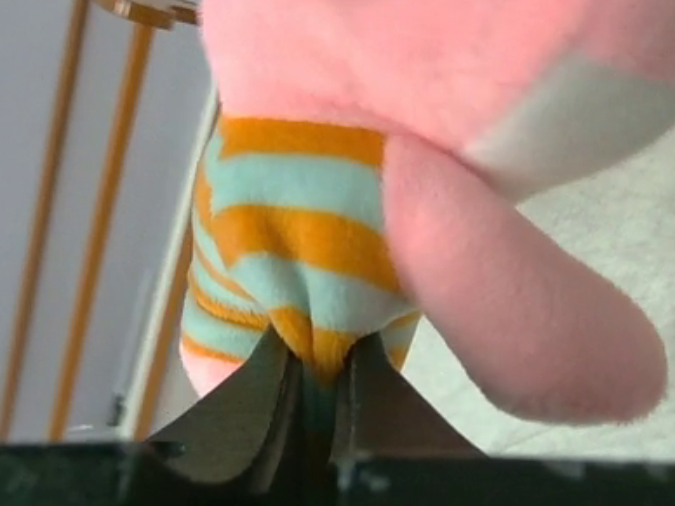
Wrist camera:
The nearer to the camera, of pixel [148, 129] and pixel [354, 179], is pixel [354, 179].
In this image, the depth of pixel [627, 331] is roughly 4.2 inches.
In camera coordinates, pixel [7, 298] has a depth of 26.2 inches.
Of pixel [26, 174] and pixel [395, 157], the more remote from the camera is pixel [26, 174].
The distance from the camera to pixel [362, 25] is 4.3 inches.
